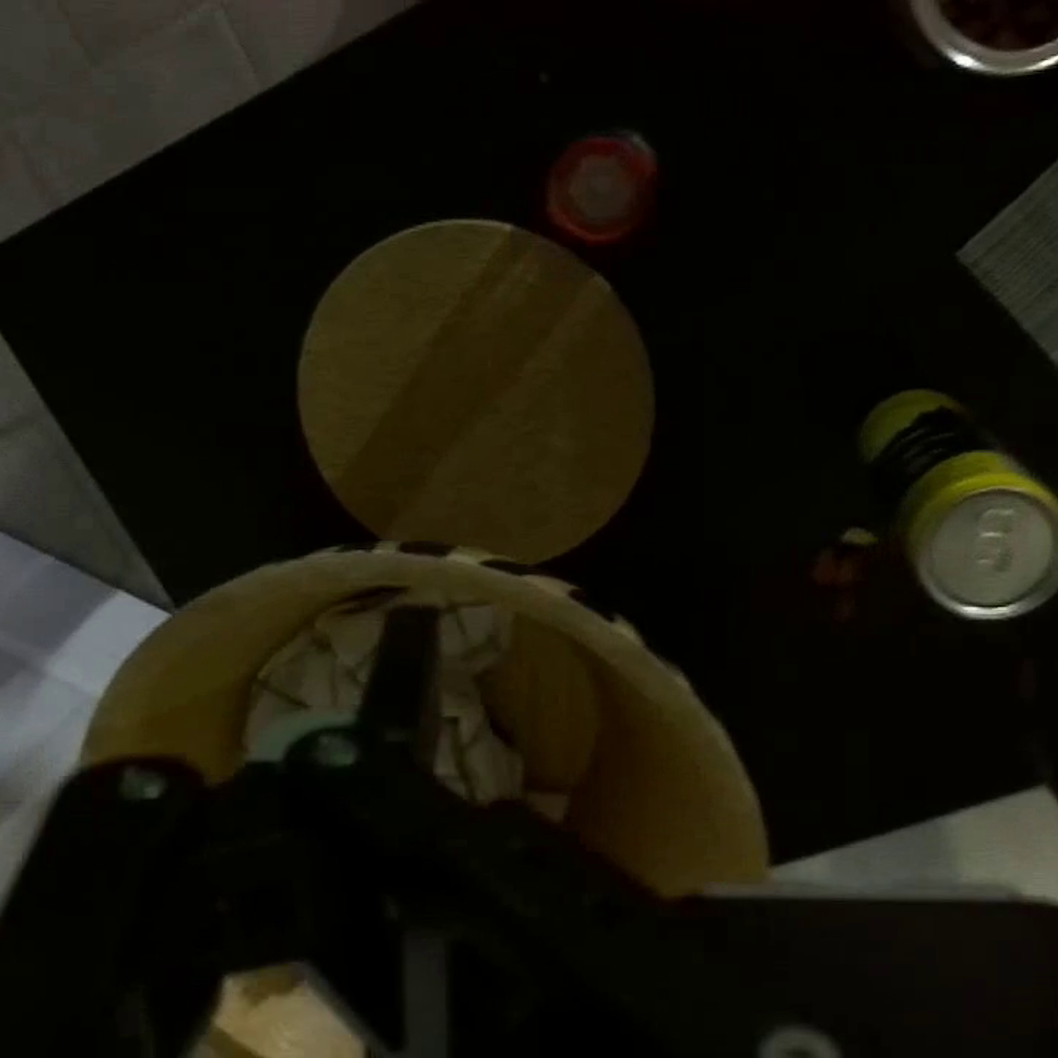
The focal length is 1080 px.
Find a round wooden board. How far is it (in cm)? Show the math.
Pixel: (476, 388)
Endpoints: (299, 355), (655, 418)
Size in the image = √((655 − 299)² + (418 − 355)²) = 362 px
True size ≈ 18.4 cm
Depth = focal length × true size / size in the image = 1080 × 18.4 / 362 = 54.9 cm
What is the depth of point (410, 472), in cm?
56.5
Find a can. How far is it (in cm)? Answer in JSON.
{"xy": [988, 542], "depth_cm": 40.6}
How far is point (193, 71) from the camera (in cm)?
121.9
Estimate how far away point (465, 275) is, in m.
0.53
